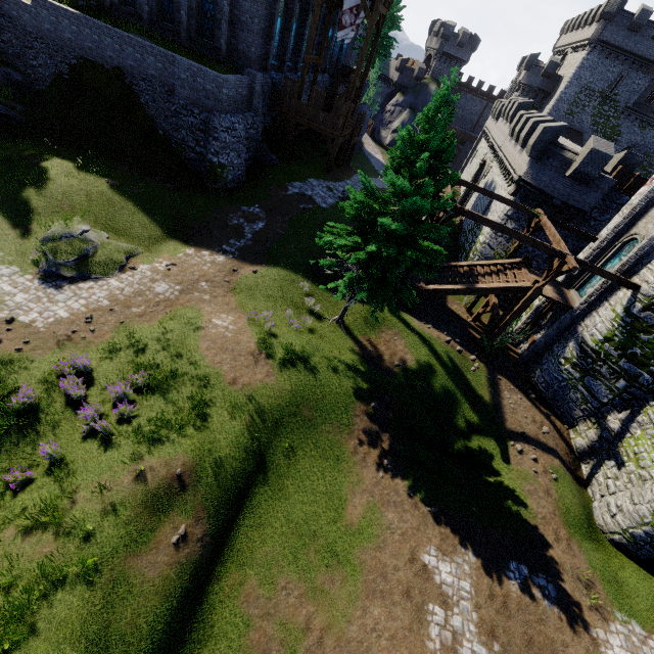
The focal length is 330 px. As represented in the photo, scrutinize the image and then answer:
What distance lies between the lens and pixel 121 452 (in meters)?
9.79

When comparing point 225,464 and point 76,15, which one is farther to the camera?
point 76,15

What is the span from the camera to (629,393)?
607 inches

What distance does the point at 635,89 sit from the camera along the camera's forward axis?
41.2m

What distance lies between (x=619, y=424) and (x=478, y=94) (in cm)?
6385

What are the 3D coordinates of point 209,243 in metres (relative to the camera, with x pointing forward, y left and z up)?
(19.64, 7.03, 5.00)

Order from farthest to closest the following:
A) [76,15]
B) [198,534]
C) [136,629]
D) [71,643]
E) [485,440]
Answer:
[76,15]
[485,440]
[198,534]
[136,629]
[71,643]

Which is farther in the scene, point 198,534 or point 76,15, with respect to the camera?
point 76,15

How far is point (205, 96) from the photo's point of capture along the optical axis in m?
20.5

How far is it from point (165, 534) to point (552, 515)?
1430cm

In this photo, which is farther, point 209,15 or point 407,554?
point 209,15

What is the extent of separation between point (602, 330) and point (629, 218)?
6242 millimetres

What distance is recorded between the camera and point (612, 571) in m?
12.3

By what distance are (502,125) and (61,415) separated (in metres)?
45.5

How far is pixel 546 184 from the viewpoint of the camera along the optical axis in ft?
71.4

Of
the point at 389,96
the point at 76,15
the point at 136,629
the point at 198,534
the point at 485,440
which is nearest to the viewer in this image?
the point at 136,629

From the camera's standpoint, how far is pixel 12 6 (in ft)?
68.5

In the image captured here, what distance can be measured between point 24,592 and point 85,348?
8.39m

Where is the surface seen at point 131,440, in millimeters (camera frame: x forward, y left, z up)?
(9805, 5867, -3416)

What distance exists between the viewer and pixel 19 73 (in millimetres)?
22578

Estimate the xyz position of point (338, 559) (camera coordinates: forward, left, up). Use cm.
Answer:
(1048, -38, -745)

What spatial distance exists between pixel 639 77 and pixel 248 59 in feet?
161

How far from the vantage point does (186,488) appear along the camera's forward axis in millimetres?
9602
